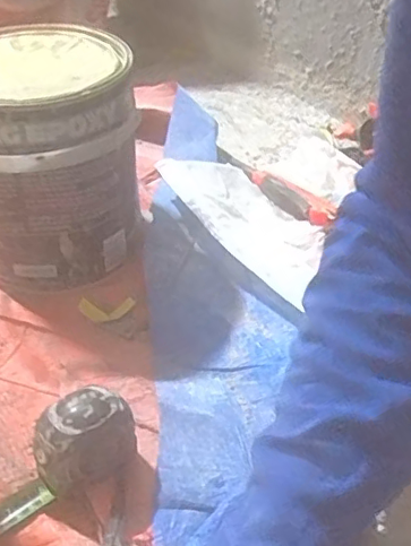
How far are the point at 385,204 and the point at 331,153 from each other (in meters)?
0.448

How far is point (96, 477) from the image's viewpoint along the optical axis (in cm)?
45.1

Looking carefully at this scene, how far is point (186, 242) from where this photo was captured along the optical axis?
646 millimetres

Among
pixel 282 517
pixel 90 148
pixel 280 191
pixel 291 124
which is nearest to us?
pixel 282 517

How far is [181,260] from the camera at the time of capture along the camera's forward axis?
2.076ft

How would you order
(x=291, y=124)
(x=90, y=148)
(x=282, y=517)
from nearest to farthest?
(x=282, y=517)
(x=90, y=148)
(x=291, y=124)

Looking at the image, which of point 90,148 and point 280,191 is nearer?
point 90,148

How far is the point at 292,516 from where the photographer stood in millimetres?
288

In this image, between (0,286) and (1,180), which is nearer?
(1,180)

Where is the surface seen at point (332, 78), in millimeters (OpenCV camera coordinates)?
(160, -246, 835)

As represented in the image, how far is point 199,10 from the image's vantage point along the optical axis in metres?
0.942

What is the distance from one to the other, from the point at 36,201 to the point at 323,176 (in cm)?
33.0

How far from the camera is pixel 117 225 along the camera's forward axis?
59.7 centimetres

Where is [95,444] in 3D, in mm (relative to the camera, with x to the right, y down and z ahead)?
(-73, 115, 426)

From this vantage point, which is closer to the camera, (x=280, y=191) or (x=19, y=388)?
(x=19, y=388)

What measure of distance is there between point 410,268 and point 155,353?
0.912 feet

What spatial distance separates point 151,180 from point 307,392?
47.5cm

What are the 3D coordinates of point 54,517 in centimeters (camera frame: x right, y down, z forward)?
(-10.1, 16.4, 42.8)

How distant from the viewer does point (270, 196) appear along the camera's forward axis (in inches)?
27.98

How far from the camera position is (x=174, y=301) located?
595 millimetres

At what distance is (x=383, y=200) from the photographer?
0.319 meters

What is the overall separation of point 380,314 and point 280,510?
0.342ft

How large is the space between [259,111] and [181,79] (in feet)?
0.561
